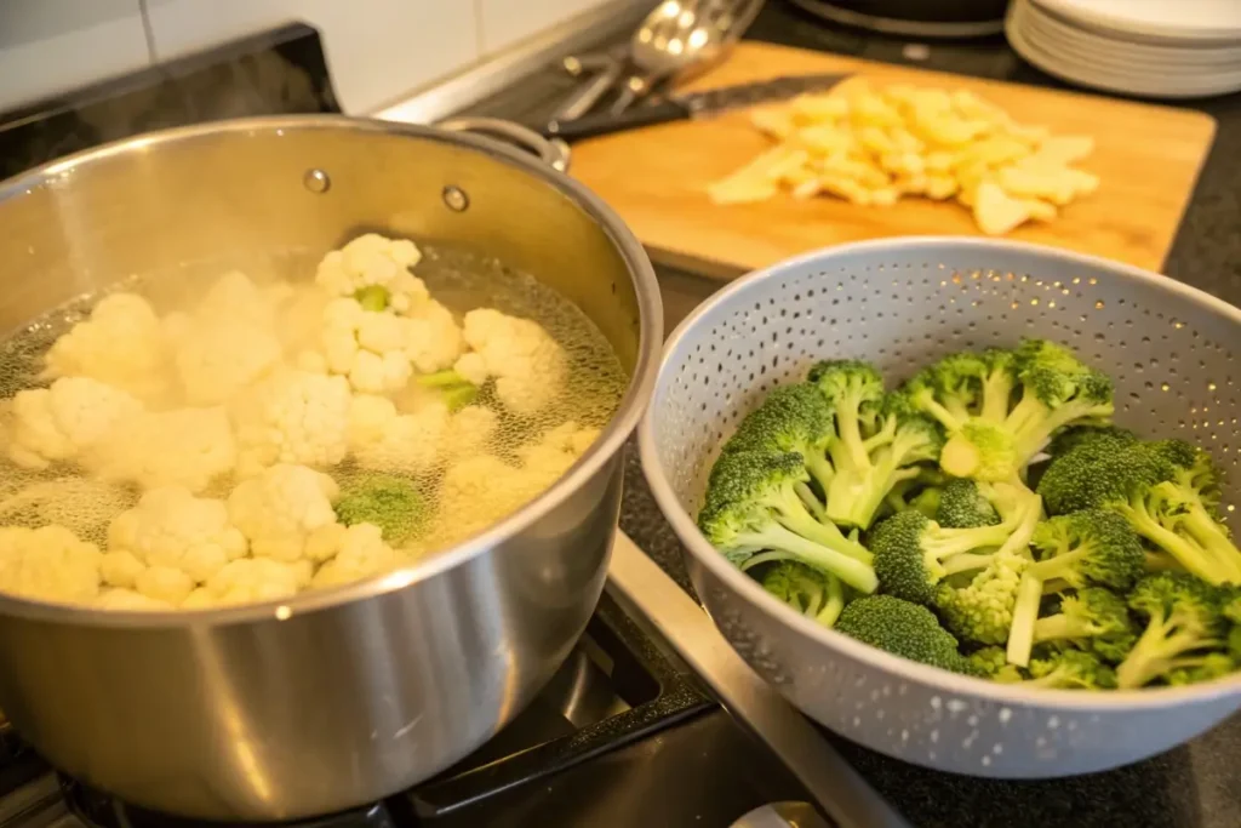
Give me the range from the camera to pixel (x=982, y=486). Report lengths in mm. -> Roughly 789 millimetres from the viewpoint.
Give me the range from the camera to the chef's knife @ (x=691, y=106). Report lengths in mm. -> Roughly 1187 millimetres from the viewpoint.
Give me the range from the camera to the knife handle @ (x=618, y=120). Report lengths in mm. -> Roughly 1154 millimetres from the viewpoint.
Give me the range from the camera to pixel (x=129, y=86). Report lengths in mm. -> Roughly 936 millimetres from the viewpoint.
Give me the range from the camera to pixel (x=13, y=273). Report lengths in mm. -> Roughly 834 millimetres from the viewpoint.
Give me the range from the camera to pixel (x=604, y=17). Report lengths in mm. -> Roughly 1305 millimetres from the viewpoint.
